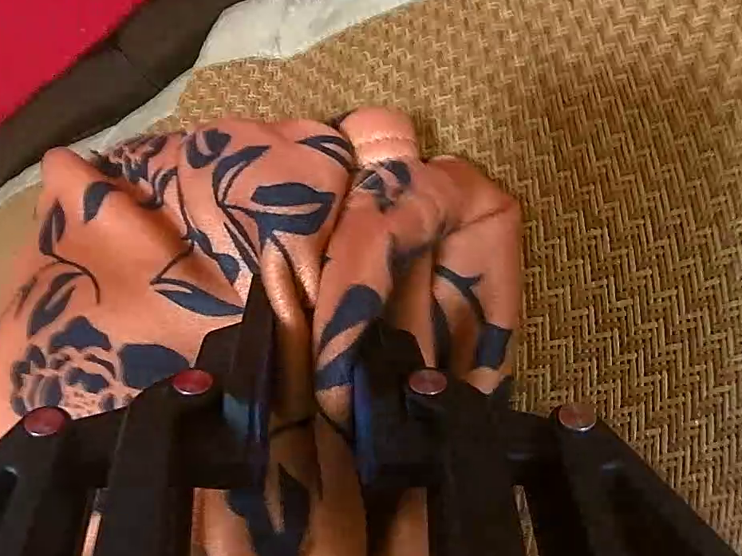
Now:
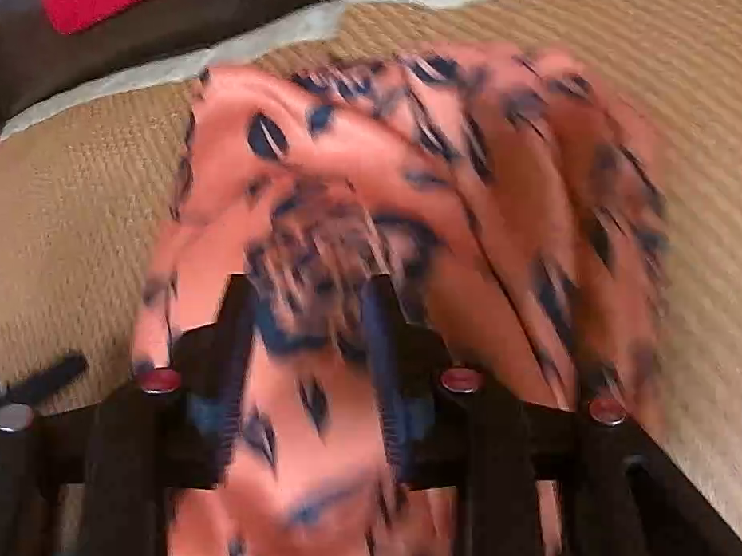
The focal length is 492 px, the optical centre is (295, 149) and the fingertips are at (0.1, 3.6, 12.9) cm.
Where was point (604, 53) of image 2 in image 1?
[453, 79]
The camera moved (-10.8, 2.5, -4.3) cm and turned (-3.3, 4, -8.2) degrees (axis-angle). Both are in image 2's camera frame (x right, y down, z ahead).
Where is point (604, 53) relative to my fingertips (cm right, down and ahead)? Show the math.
Same point in image 1: (453, 79)
Lens distortion: too large to triangulate
Estimated depth ~ 22.1 cm
Right of the camera ~ 16.5 cm
Down from the camera ~ -5.2 cm
Offset = (right, down, depth) - fingertips = (16.5, -5.2, 22.1) - (0.1, 3.6, 12.9) = (16.4, -8.8, 9.2) cm
Between the fingers? no
